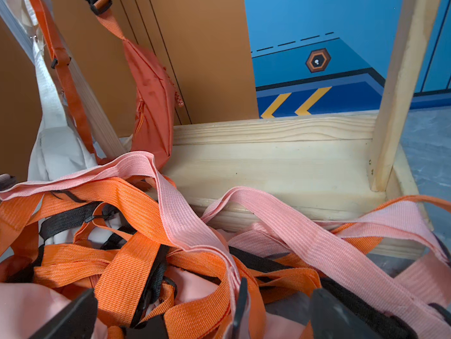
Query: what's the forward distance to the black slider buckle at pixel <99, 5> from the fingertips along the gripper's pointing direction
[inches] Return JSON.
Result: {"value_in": 14.1}
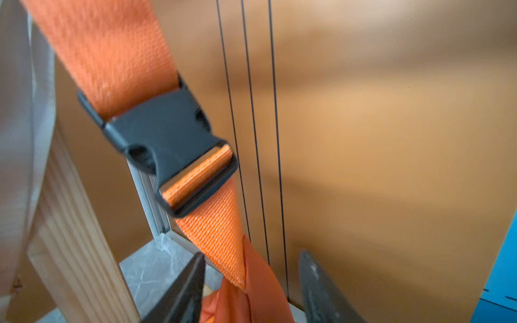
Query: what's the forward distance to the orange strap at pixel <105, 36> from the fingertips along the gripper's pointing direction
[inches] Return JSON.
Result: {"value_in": 0.7}
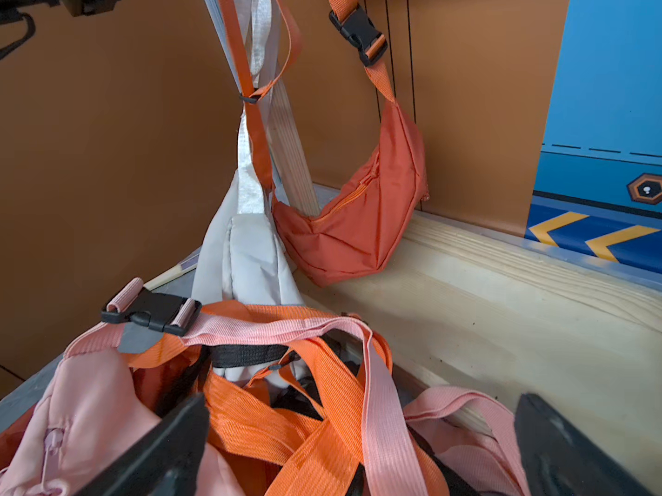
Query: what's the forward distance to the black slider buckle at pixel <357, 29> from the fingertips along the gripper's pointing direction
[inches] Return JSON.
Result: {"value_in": 14.2}
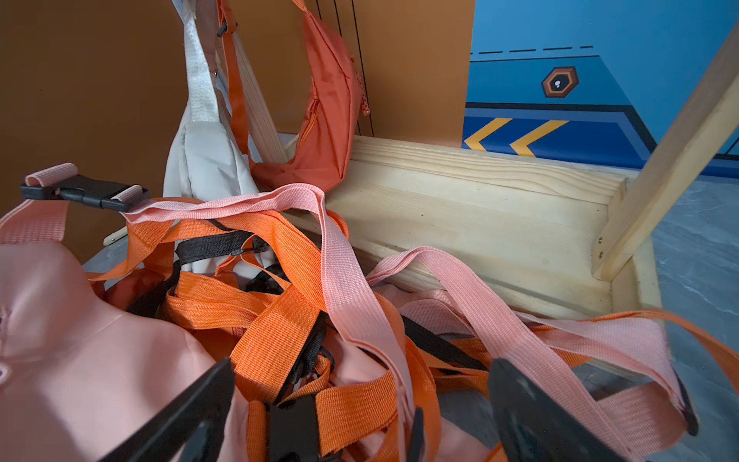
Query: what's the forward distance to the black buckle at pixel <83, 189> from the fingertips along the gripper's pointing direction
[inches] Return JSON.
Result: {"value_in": 4.7}
